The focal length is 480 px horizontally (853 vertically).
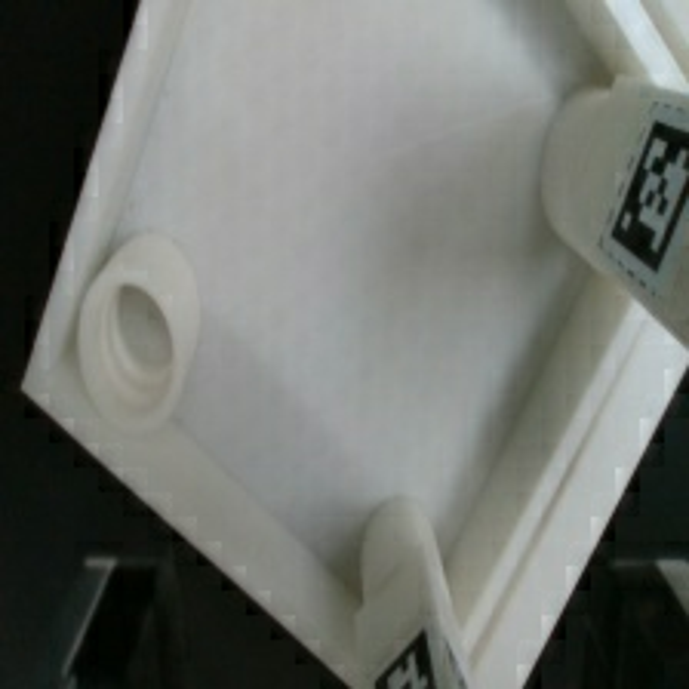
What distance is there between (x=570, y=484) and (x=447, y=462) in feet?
0.154

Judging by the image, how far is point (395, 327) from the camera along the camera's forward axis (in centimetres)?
18.9

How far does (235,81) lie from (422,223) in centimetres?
7.3

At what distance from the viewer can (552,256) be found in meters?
0.188

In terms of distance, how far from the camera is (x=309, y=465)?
19.9cm

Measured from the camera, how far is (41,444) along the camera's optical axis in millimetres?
189

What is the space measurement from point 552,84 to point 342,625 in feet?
0.460

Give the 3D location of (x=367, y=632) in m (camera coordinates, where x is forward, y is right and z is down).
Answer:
(0.178, 0.007, 0.060)

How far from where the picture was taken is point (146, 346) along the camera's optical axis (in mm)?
182

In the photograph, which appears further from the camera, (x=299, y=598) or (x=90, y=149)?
(x=299, y=598)

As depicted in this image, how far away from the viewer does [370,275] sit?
184mm

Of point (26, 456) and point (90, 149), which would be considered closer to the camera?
point (90, 149)

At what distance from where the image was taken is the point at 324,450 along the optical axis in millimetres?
198

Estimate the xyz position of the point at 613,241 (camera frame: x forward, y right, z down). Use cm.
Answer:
(13.6, 7.3, -1.5)

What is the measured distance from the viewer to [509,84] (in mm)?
174

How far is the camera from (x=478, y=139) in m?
0.177

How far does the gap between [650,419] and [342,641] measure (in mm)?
123

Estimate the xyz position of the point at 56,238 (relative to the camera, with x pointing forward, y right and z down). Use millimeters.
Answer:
(173, -104, -20)

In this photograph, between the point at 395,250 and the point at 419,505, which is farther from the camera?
the point at 419,505

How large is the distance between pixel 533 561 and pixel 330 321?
92 millimetres
